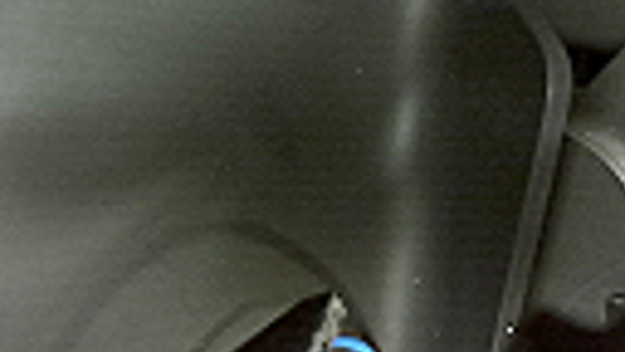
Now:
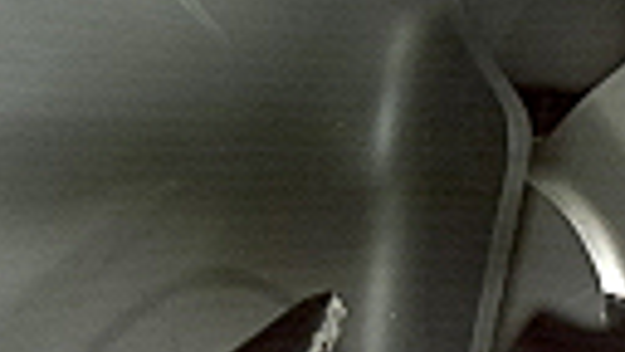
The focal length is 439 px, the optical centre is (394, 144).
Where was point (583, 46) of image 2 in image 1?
[622, 0]
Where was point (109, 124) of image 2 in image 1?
[114, 61]
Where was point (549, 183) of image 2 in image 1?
[590, 134]
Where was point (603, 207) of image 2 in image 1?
out of view
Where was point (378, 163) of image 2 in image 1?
[402, 115]
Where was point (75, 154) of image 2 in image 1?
[79, 92]
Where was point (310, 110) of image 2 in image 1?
[328, 54]
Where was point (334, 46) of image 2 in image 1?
out of view
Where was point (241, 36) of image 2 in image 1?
out of view
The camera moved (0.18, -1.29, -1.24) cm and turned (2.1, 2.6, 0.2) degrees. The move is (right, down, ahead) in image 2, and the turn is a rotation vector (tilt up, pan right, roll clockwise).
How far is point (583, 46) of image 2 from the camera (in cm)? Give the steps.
Same point in image 1: (622, 0)
Lens distortion: small
With the camera's turn undone = (622, 0) rotated by (-2.1, -2.6, -0.2) degrees = (594, 20)
Shift in y = 20 - 46 = -26 px
Pixels from centre = 20 - 144 = -124 px
Depth = (focal length × move down - pixels from centre × move ahead) / shift = (439 × (-1.29) - (-124) × (-1.24)) / (-26) = (-566.31 - 153.76) / (-26) = -720.07 / (-26) = 27.7 cm
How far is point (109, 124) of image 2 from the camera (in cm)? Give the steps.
Same point in image 1: (114, 61)
Lens distortion: small
With the camera's turn undone = (114, 61) rotated by (-2.1, -2.6, -0.2) degrees = (87, 76)
Shift in y = 76 - 124 = -48 px
Pixels from centre = 76 - 144 = -68 px
Depth = (focal length × move down - pixels from centre × move ahead) / shift = (439 × (-1.29) - (-68) × (-1.24)) / (-48) = (-566.31 - 84.32) / (-48) = -650.63 / (-48) = 13.6 cm
